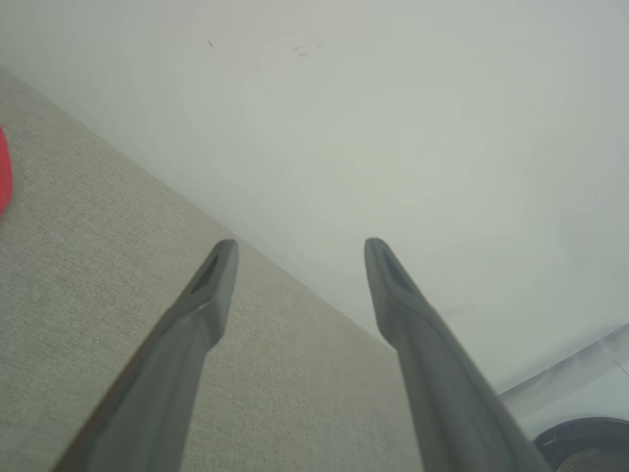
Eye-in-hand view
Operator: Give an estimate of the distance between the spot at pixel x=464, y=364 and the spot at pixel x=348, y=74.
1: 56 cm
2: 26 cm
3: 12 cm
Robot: 1
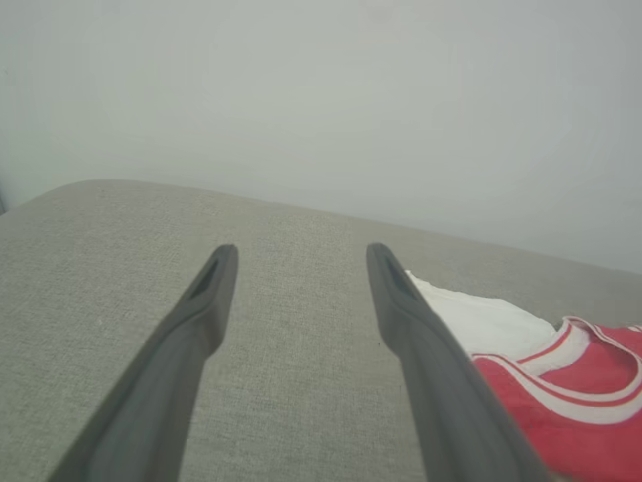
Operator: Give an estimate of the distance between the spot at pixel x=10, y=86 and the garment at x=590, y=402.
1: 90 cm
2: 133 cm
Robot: 1
